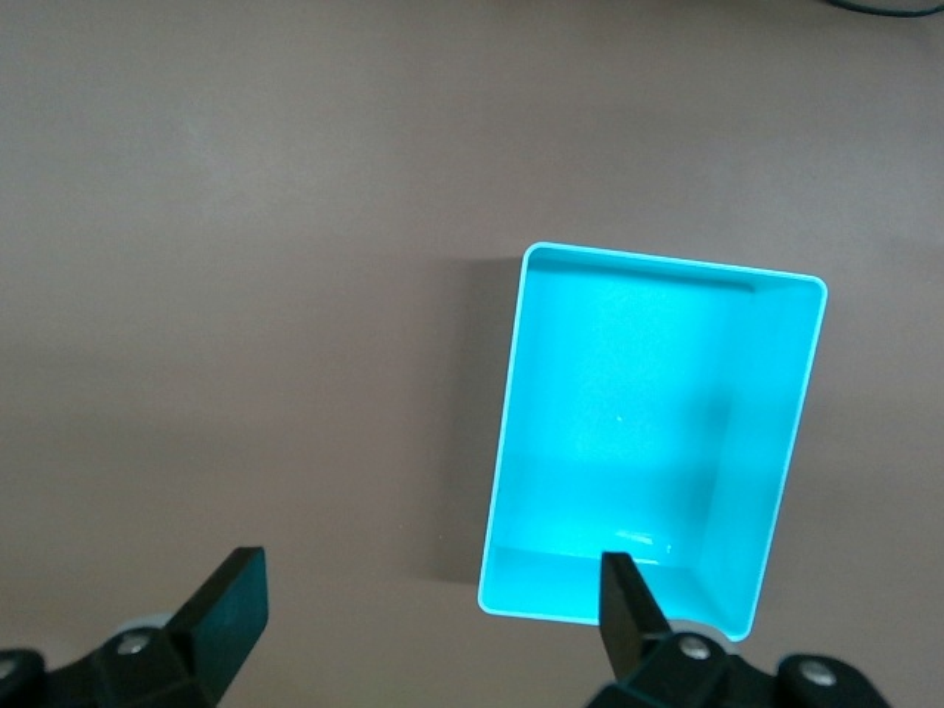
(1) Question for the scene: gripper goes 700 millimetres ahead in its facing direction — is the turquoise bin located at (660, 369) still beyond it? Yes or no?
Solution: no
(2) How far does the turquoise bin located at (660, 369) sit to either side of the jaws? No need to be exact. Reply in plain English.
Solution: Should be 196 millimetres to the right.
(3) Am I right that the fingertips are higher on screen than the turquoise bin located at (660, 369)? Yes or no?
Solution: No.
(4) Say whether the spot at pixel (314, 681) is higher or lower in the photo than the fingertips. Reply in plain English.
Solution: The spot at pixel (314, 681) is lower in the photo.
